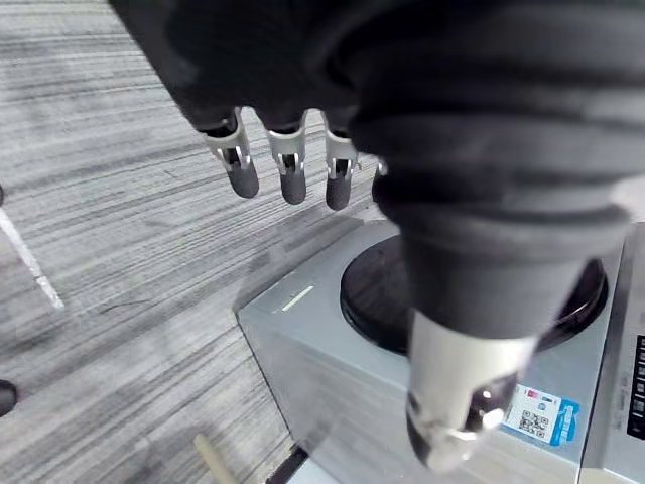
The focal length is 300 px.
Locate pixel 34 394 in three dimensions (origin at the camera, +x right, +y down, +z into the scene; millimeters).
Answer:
(-491, 236, 505)

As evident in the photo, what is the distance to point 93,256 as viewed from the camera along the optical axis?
54.3cm

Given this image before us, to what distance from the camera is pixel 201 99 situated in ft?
0.238

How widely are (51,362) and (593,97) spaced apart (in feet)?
2.381

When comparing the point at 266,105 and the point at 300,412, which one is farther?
the point at 300,412

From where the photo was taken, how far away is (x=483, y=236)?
0.050 m

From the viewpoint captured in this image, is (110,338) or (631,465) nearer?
(631,465)

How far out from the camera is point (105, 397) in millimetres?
580

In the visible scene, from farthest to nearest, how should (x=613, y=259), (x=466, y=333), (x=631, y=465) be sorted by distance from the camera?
1. (x=613, y=259)
2. (x=631, y=465)
3. (x=466, y=333)

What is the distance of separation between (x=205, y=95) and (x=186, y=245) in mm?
650

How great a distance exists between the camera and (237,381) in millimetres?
784

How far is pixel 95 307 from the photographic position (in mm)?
554

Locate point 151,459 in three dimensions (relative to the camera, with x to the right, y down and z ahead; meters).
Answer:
(-0.380, 0.440, 0.654)

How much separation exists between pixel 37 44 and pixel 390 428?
0.793 meters

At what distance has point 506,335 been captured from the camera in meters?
0.062

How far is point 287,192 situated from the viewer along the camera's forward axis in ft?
0.653

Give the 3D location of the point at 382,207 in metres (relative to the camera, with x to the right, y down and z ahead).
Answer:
(0.010, -0.009, 0.061)

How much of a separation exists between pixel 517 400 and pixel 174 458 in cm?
71.6

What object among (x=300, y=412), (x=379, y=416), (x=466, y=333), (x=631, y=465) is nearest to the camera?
(x=466, y=333)

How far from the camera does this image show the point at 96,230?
54.3 cm

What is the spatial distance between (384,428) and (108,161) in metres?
0.646

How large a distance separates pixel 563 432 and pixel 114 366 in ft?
2.326
